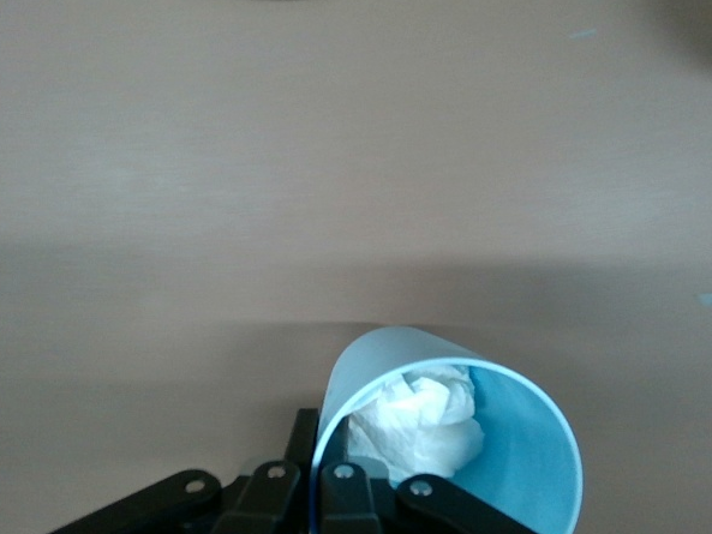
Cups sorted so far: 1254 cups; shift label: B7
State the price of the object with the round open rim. Can't tell from the photo.
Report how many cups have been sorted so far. So far, 1254 cups have been sorted.
is the cup wall at (x=521, y=465) behind pixel (x=108, y=70) depth-wise
Yes or no? no
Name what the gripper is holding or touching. A light blue cup.
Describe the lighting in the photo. The lighting is rather dim, with soft shadows across the pale surface.
